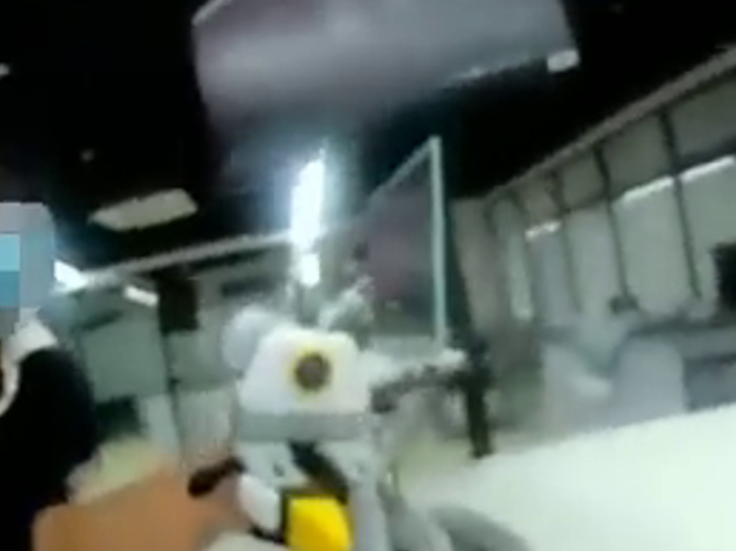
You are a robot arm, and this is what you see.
Between the surface at 720,272 and the surface at 255,275, the one lying at greater depth is the surface at 255,275.
Along the camera's viewing axis, the surface at 417,67 is 0.70 m out.
Of the surface at 634,518 and the surface at 720,286, the camera is farther from the surface at 720,286.
The surface at 677,244 sits 4.16 m from the camera.
The straight-line distance between the surface at 654,195 and the surface at 720,286 is 0.98 m.
The surface at 654,195 is at a depth of 4.33 m.
Between the surface at 720,272 and the surface at 634,518, the distance is 3.93 m.
